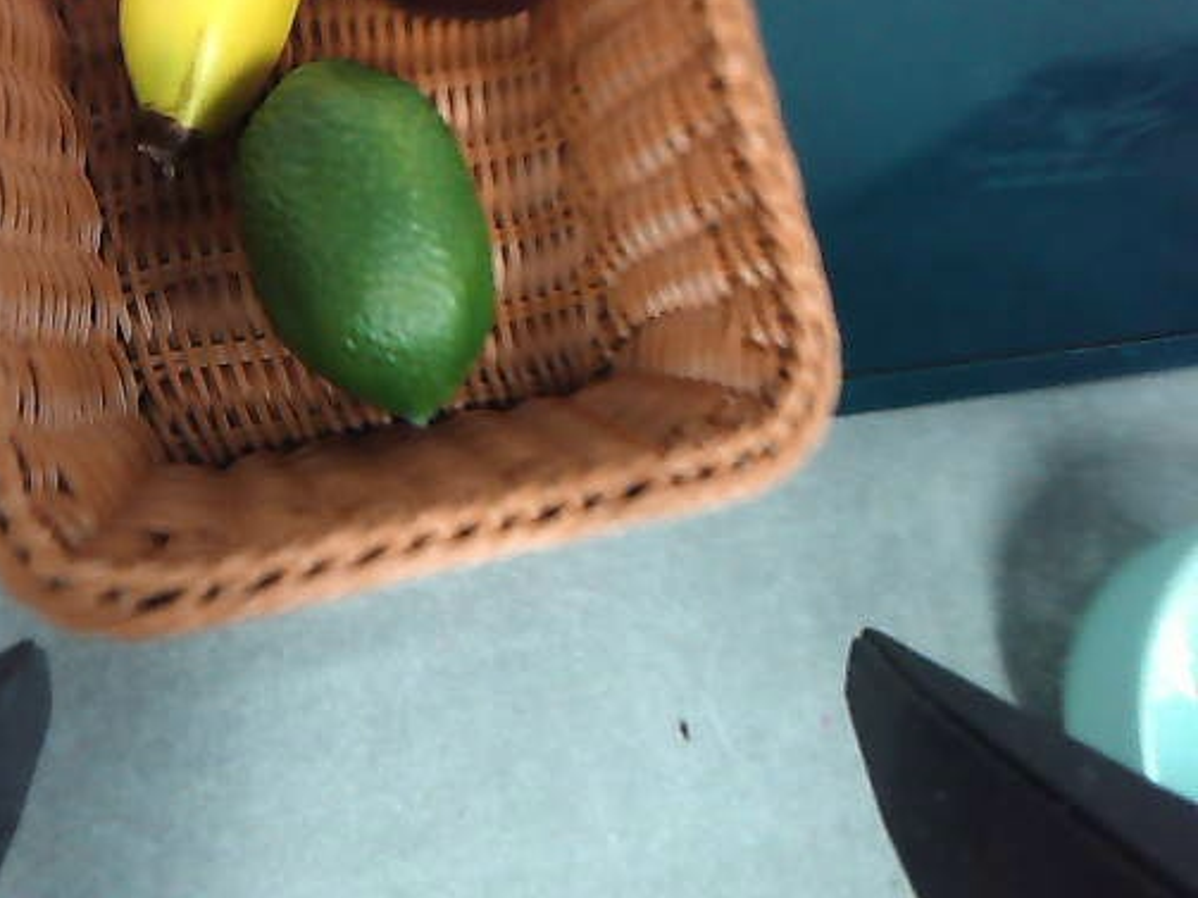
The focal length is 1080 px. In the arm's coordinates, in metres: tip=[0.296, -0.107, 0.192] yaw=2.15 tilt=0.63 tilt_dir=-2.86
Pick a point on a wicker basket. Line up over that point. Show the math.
Wicker basket: pixel (391, 525)
Going straight down, the gripper lands at: (329, 669)
Gap right in the picture: about 0.006 m
Gap up in the picture: about 0.029 m
Picture right, in the arm's axes = (cos(yaw), sin(yaw)) = (cos(2.15), sin(2.15)) = (-0.547, 0.837)
Picture up, in the arm's axes = (-sin(yaw), cos(yaw)) = (-0.837, -0.547)
Move = gap right * picture right + gap up * picture up = 0.006 * (-0.547, 0.837) + 0.029 * (-0.837, -0.547) = (-0.028, -0.011) m
Goal = tip + move = (0.296, -0.107) + (-0.028, -0.011) = (0.268, -0.118) m
Length of the move = sqrt((-0.028)^2 + (-0.011)^2) = 0.030 m
Lined up to begin with (within 0.02 m)? 0.030 >= 0.02, so no
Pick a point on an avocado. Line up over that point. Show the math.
Avocado: pixel (367, 234)
Going straight down, the gripper lands at: (329, 669)
Gap right in the picture: about 0.001 m
Gap up in the picture: about 0.094 m
Picture right, in the arm's axes = (cos(yaw), sin(yaw)) = (cos(2.15), sin(2.15)) = (-0.547, 0.837)
Picture up, in the arm's axes = (-sin(yaw), cos(yaw)) = (-0.837, -0.547)
Move = gap right * picture right + gap up * picture up = 0.001 * (-0.547, 0.837) + 0.094 * (-0.837, -0.547) = (-0.079, -0.051) m
Goal = tip + move = (0.296, -0.107) + (-0.079, -0.051) = (0.217, -0.158) m
Length of the move = sqrt((-0.079)^2 + (-0.051)^2) = 0.094 m
Lined up to begin with (within 0.02 m)? 0.094 >= 0.02, so no
